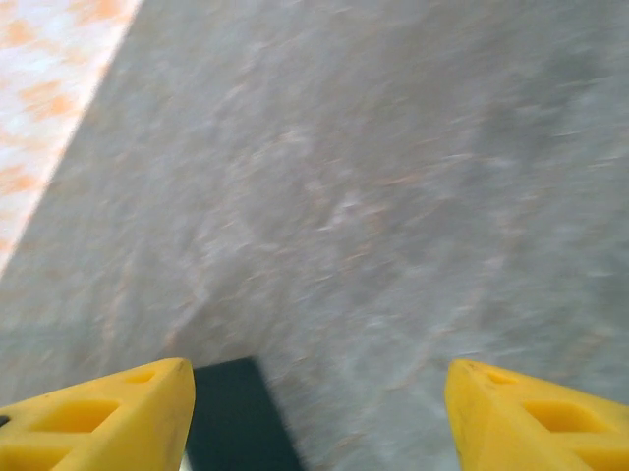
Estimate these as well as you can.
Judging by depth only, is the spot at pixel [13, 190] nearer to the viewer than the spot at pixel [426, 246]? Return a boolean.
false
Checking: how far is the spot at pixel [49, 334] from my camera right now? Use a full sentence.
The camera sees the spot at pixel [49, 334] at a depth of 493 millimetres.
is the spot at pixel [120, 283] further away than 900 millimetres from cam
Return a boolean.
false
